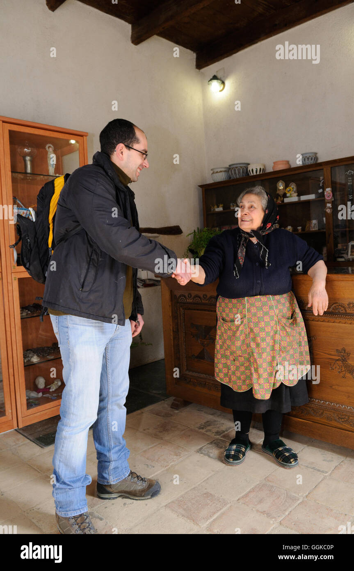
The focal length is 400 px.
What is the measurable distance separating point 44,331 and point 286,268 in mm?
1970

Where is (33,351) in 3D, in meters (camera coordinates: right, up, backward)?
(-1.08, -0.50, -3.01)

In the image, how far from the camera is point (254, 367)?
2059mm

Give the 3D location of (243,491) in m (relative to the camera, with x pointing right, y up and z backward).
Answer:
(0.32, -0.99, -1.93)

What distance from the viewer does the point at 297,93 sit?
4176 millimetres

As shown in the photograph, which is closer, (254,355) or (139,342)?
(254,355)

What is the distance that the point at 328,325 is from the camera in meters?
2.15

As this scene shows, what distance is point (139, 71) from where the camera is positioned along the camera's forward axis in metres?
4.16

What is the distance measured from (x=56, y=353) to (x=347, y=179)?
3.00 meters

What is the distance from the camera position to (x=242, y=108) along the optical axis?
15.2 ft

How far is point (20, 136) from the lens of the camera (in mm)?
2809

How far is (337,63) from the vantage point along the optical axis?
12.7 feet

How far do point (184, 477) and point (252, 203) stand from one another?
1466mm

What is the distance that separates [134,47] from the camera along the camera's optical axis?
4.11 metres

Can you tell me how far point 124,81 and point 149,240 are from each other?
3099 millimetres

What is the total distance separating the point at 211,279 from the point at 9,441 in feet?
5.71

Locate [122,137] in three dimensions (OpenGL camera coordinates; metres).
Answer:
(-0.23, 0.62, -1.69)

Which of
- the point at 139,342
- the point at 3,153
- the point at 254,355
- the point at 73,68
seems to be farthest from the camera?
the point at 139,342

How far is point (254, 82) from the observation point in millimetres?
4496

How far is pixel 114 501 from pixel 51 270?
3.74ft
